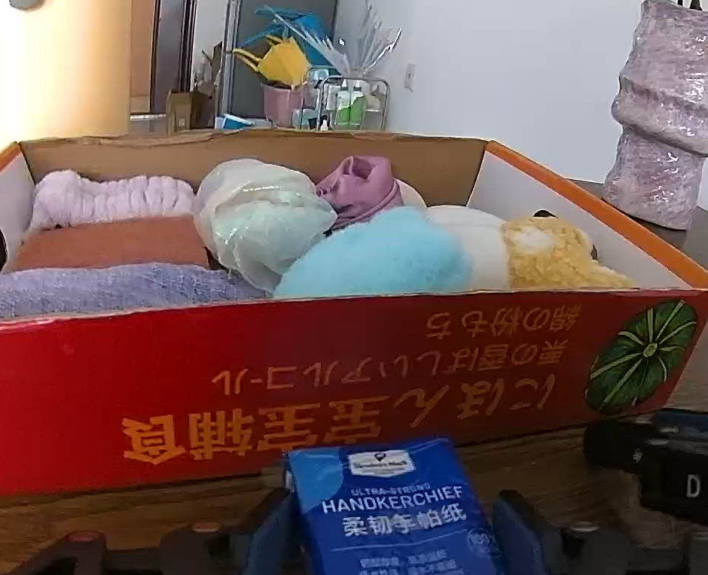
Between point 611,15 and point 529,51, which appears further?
point 529,51

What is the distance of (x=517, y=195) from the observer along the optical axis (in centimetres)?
36.2

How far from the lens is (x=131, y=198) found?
29.9cm

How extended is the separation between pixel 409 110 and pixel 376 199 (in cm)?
161.0

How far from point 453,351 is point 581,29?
1063 millimetres

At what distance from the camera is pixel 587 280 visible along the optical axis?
23.5 cm

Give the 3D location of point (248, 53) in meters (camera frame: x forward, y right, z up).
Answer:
(2.632, -0.536, 1.186)

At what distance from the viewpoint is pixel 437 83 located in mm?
1622

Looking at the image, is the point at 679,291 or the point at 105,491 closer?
the point at 105,491

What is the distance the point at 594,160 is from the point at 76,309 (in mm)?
991

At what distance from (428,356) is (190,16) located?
4.550 metres

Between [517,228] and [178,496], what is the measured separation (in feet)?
0.646

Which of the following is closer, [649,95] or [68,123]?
[68,123]

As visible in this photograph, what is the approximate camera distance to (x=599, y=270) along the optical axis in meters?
0.241

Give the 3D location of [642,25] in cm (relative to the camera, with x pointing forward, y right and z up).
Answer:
(49.5, 29.4, 28.9)

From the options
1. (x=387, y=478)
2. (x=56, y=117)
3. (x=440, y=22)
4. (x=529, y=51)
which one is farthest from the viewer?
(x=440, y=22)

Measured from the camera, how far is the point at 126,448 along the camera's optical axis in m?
0.159

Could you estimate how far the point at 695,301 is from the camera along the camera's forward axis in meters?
0.203

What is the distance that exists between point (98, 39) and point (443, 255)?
0.284 metres

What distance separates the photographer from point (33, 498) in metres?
0.159

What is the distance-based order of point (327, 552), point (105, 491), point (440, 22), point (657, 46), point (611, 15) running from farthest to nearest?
point (440, 22) → point (611, 15) → point (657, 46) → point (105, 491) → point (327, 552)

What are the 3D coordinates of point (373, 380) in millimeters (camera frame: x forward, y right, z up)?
(173, 6, -29)

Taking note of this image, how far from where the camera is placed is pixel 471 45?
1414 mm
